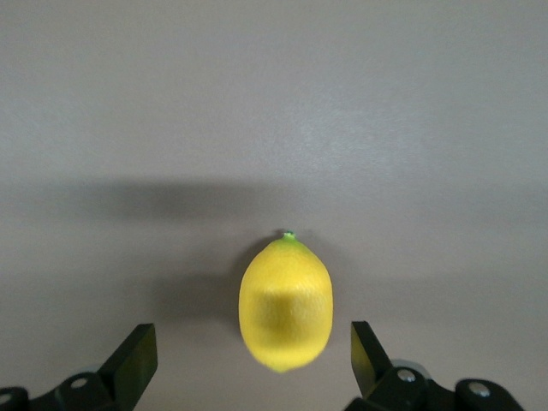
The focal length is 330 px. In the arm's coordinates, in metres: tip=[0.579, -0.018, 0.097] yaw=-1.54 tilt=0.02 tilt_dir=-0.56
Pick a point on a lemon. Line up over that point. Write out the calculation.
Lemon: pixel (285, 304)
Where the gripper would land: (257, 297)
Gap right in the picture ~ 0.018 m
Gap up in the picture ~ -0.002 m
Picture right, in the arm's axes = (cos(yaw), sin(yaw)) = (cos(-1.54), sin(-1.54)) = (0.031, -1.000)
Picture up, in the arm's axes = (-sin(yaw), cos(yaw)) = (1.000, 0.031)
Move = gap right * picture right + gap up * picture up = 0.018 * (0.031, -1.000) + (-0.002) * (1.000, 0.031) = (-0.001, -0.018) m
New position = tip + move = (0.579, -0.018) + (-0.001, -0.018) = (0.578, -0.036) m
Distance to move = sqrt((-0.001)**2 + (-0.018)**2) = 0.018 m
Lined up before the move (within 0.02 m)? 0.018 < 0.02, so yes
